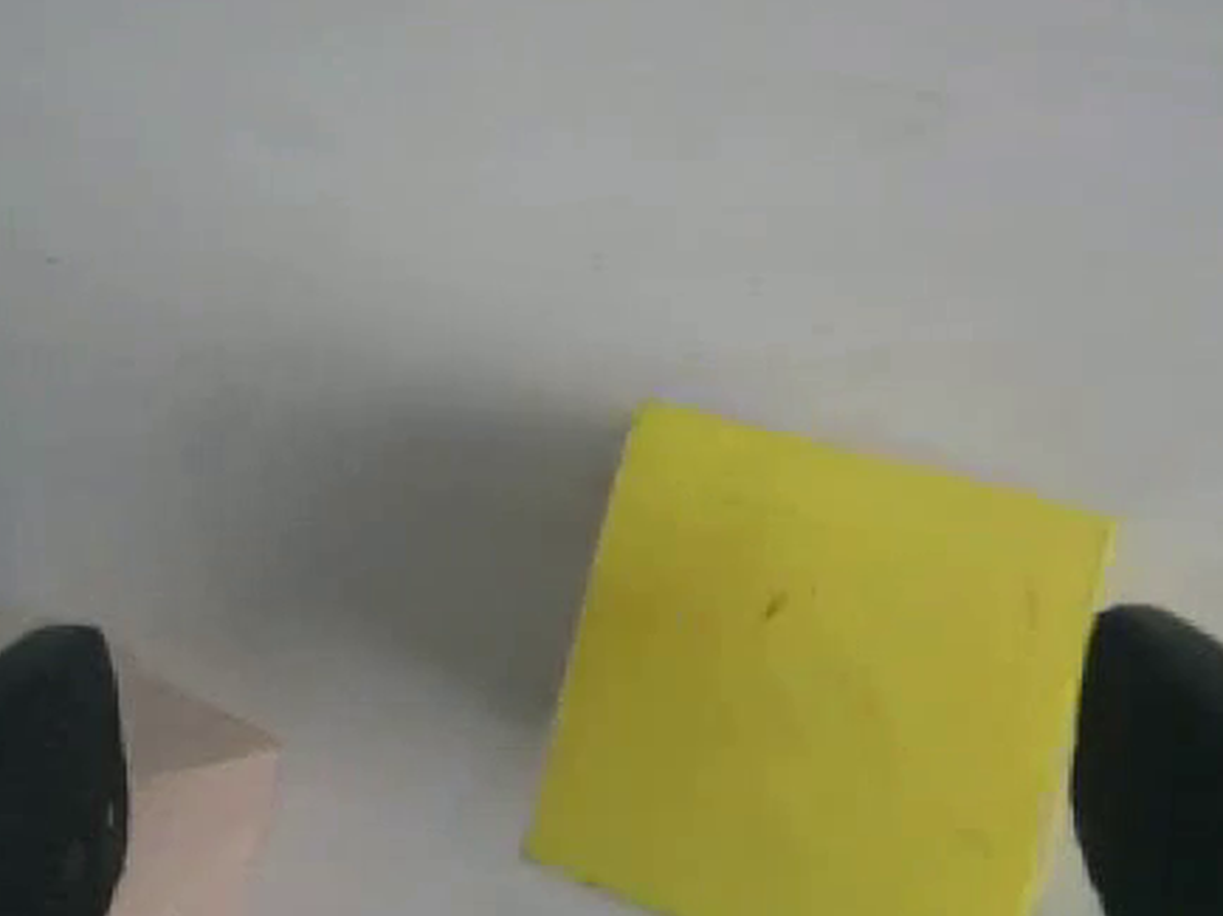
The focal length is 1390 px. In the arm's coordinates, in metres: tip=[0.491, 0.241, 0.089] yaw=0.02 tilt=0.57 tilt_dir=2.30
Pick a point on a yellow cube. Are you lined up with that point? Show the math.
Yellow cube: at (810, 714)
Where the gripper would land: (745, 640)
Gap right in the image ~ 0.008 m
Gap up in the image ~ -0.007 m
Image right, in the arm's axes = (cos(yaw), sin(yaw)) = (cos(0.02), sin(0.02)) = (1.000, 0.020)
Image up, in the arm's axes = (-sin(yaw), cos(yaw)) = (-0.020, 1.000)
Move = gap right * image right + gap up * image up = 0.008 * (1.000, 0.020) + (-0.007) * (-0.020, 1.000) = (0.008, -0.007) m
Target = tip + move = (0.491, 0.241) + (0.008, -0.007) = (0.499, 0.234) m
Length of the move = sqrt(0.008**2 + (-0.007)**2) = 0.011 m
Lined up (within 0.02 m)? 0.011 < 0.02, so yes
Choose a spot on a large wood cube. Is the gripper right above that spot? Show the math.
Large wood cube: at (181, 838)
Where the gripper would land: (745, 640)
Gap right in the image ~ -0.106 m
Gap up in the image ~ -0.045 m
Image right, in the arm's axes = (cos(yaw), sin(yaw)) = (cos(0.02), sin(0.02)) = (1.000, 0.020)
Image up, in the arm's axes = (-sin(yaw), cos(yaw)) = (-0.020, 1.000)
Move = gap right * image right + gap up * image up = -0.106 * (1.000, 0.020) + (-0.045) * (-0.020, 1.000) = (-0.105, -0.047) m
Target = tip + move = (0.491, 0.241) + (-0.105, -0.047) = (0.386, 0.194) m
Length of the move = sqrt((-0.105)**2 + (-0.047)**2) = 0.115 m
Lined up (within 0.02 m)? 0.115 >= 0.02, so no
